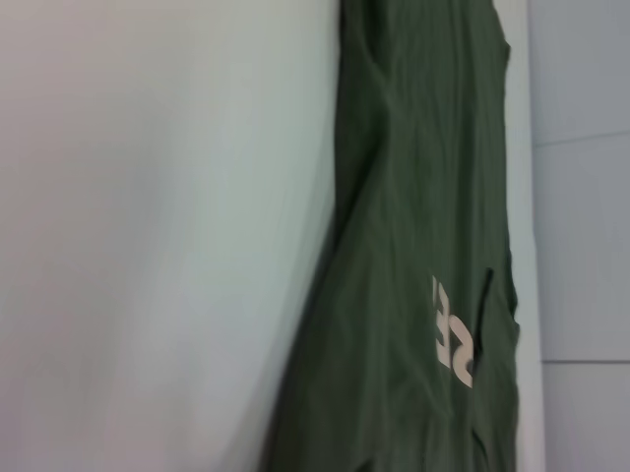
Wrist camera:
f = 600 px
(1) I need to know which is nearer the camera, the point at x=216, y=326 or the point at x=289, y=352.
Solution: the point at x=216, y=326
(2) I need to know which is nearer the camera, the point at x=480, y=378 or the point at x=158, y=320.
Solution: the point at x=158, y=320
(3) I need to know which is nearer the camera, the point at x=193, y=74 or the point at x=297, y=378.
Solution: the point at x=193, y=74
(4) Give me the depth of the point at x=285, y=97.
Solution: 23.3 centimeters
